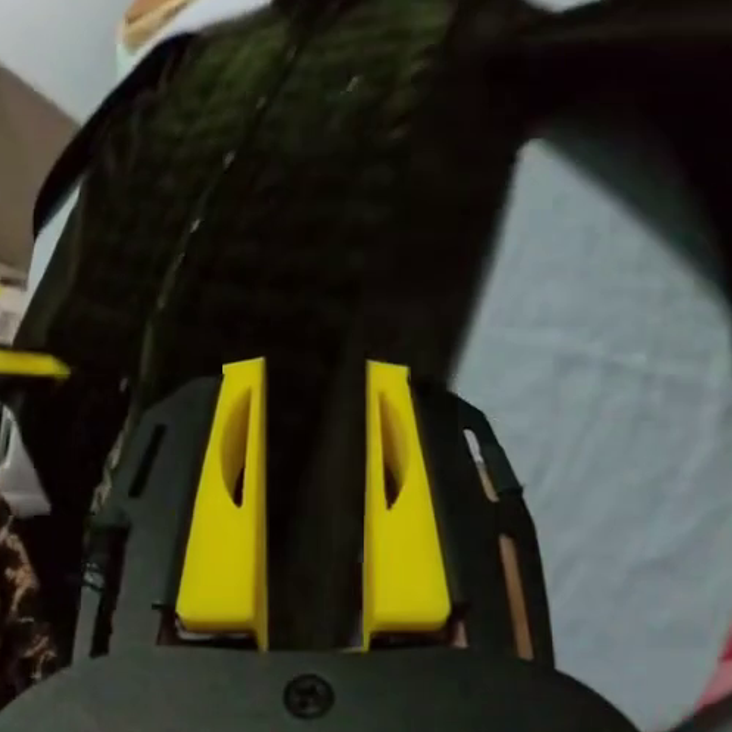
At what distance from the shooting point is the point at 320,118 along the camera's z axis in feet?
1.178

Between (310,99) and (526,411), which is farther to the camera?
(310,99)

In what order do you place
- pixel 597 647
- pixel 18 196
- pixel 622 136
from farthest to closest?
pixel 18 196 > pixel 622 136 > pixel 597 647

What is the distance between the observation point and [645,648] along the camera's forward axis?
185mm

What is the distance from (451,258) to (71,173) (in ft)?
2.060

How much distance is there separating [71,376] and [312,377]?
29.5 centimetres

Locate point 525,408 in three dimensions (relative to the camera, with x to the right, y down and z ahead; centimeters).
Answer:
(10.0, 2.5, 24.9)

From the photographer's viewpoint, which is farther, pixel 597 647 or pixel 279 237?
pixel 279 237

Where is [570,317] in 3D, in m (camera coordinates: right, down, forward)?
(0.134, -0.033, 0.255)

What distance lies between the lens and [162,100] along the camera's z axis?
47.7cm

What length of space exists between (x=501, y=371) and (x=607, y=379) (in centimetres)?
6.8

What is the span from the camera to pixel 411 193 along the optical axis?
0.994 ft

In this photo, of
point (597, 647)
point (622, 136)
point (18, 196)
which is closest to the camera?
point (597, 647)

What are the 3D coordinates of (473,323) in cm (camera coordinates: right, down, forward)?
(7.2, -2.9, 27.3)

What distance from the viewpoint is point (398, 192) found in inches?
12.06

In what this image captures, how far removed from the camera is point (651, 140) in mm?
267

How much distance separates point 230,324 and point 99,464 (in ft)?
0.620

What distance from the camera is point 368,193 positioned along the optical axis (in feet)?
1.031

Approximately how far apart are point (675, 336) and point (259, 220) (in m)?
0.331

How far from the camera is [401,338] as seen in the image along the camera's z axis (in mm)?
272

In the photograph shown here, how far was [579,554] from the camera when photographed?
0.215m

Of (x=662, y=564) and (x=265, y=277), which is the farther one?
(x=265, y=277)
